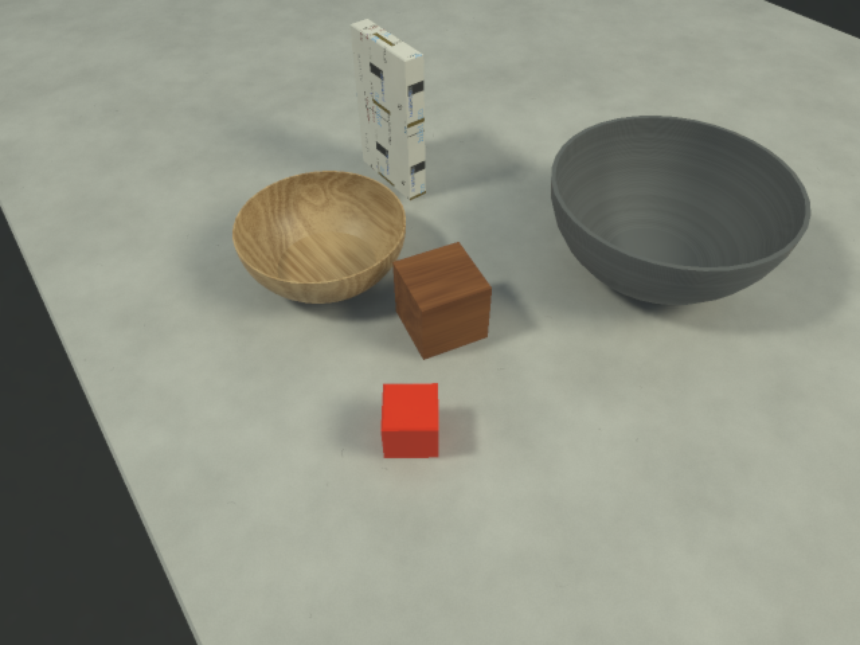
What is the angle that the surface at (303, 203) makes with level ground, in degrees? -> 61
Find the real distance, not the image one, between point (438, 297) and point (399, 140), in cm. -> 16.0
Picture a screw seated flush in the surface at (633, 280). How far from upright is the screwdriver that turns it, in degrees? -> 72
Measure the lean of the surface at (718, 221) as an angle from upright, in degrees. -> 44
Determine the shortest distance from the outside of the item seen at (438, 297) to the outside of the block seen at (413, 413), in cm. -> 4.0
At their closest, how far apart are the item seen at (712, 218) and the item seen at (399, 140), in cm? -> 10.1
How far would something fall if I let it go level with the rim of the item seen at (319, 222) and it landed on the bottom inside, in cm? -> 3.9
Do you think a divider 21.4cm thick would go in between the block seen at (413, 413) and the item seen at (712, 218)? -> no
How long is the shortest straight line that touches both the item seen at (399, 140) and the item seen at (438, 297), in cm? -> 10.5
